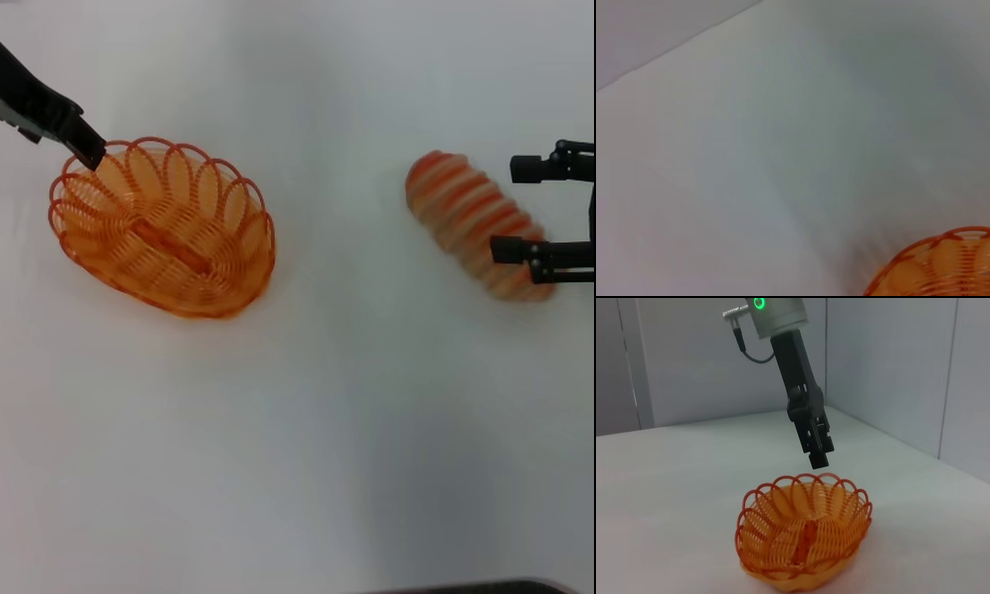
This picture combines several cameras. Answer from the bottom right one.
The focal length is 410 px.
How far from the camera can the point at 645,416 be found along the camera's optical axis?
4.034ft

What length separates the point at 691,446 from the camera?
754 mm

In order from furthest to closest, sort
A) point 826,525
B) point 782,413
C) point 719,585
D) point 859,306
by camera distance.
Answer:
point 782,413
point 859,306
point 826,525
point 719,585

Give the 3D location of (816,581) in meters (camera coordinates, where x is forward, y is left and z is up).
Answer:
(0.356, -0.021, -0.117)

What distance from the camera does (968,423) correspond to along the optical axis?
58.8 centimetres

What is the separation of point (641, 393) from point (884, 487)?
0.873m

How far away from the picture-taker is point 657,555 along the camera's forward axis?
442 millimetres

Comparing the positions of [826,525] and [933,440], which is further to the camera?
[933,440]

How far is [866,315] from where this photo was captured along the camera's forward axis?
782 millimetres

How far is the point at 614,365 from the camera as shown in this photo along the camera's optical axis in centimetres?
117.4

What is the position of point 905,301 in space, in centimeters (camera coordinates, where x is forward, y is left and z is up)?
(67.2, -18.4, 23.6)

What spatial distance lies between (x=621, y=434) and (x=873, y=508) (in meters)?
0.545

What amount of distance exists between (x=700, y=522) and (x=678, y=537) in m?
0.036

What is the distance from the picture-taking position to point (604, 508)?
21.42 inches

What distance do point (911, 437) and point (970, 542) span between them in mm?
295

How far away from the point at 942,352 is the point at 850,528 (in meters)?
0.333

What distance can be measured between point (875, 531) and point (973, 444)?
0.225m

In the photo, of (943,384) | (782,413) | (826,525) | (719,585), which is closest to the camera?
(719,585)

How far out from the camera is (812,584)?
36.0cm

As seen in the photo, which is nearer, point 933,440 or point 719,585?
point 719,585

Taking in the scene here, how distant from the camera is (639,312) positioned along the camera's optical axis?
31.34 inches

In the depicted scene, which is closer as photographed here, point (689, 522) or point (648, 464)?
point (689, 522)

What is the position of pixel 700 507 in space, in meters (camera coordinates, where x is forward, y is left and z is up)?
(0.539, 0.120, -0.080)
